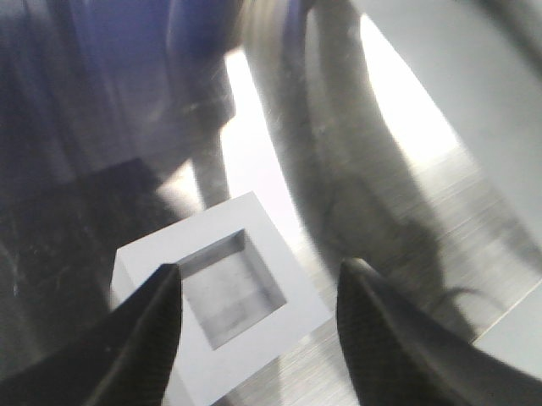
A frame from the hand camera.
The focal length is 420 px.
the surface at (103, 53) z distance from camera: 378 millimeters
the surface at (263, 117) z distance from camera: 400 millimeters
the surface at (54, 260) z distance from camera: 285 millimeters
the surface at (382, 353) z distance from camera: 86 millimeters
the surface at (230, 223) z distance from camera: 247 millimeters
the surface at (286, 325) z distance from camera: 228 millimeters
